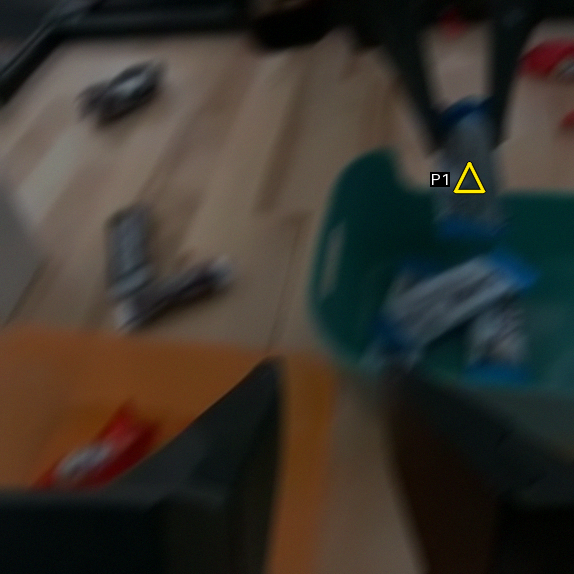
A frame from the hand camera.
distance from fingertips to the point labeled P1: 11 cm.
